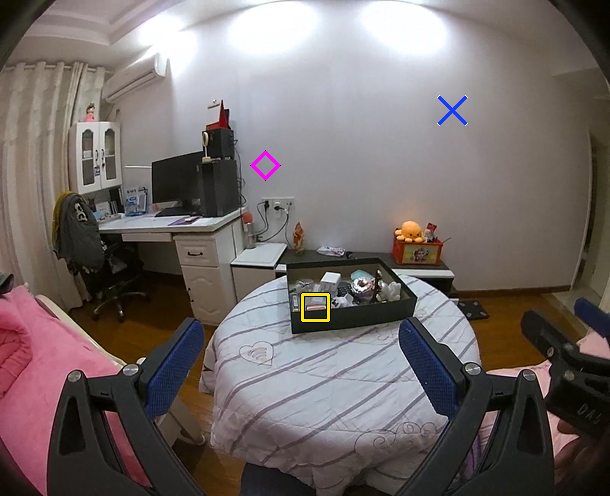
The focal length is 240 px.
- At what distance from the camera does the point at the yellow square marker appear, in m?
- about 0.5 m
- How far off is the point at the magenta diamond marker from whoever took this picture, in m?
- about 1.6 m
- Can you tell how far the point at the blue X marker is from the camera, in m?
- about 1.2 m
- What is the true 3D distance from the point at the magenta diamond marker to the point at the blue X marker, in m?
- about 1.5 m
